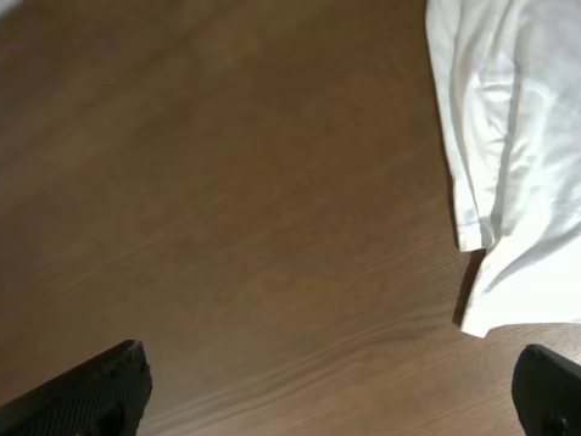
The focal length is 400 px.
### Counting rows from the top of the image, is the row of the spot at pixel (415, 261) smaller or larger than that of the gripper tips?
smaller

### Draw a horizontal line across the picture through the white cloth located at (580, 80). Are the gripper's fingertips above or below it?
below

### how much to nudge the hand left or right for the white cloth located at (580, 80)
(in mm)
right by 183 millimetres

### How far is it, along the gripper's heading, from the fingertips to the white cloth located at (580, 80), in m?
0.236 metres

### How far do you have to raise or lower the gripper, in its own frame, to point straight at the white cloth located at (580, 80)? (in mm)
up by 43 millimetres

